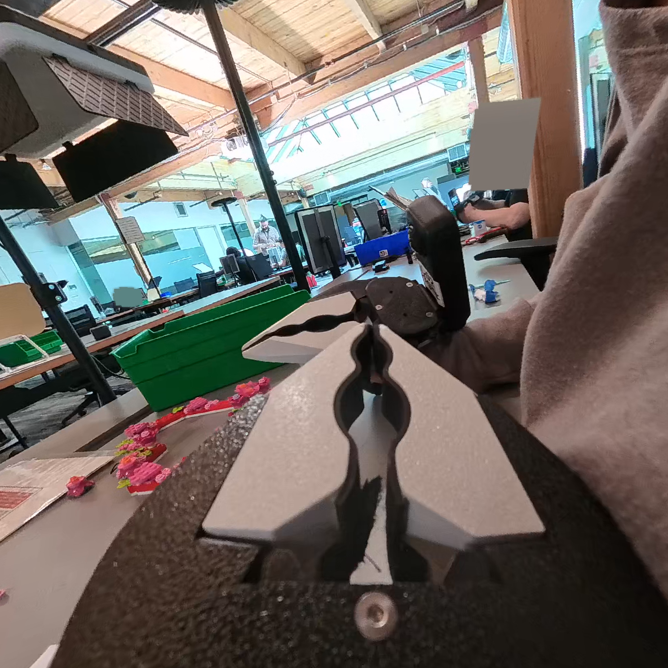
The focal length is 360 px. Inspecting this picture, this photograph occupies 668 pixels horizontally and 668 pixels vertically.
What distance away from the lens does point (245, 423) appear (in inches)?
3.47

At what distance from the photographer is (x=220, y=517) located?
0.066 metres

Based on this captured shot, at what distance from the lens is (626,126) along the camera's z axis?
19.7 centimetres

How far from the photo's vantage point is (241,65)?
5.522 meters

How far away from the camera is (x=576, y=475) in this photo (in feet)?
0.222

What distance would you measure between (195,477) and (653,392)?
0.099 metres

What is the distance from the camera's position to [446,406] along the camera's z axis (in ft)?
0.290

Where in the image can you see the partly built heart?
(146, 460)

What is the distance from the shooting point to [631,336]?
0.303ft

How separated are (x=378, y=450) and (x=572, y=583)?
0.238 m

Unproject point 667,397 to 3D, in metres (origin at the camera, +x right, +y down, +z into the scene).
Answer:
(0.070, 0.013, 0.067)

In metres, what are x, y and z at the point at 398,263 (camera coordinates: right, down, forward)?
(0.297, -0.299, 1.599)

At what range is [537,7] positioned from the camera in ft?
4.124

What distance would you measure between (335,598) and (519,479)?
0.141ft

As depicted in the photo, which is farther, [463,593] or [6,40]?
[6,40]

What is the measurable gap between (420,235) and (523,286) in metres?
0.497

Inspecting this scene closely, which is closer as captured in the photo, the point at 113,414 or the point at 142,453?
the point at 142,453

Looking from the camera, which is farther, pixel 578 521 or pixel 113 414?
pixel 113 414
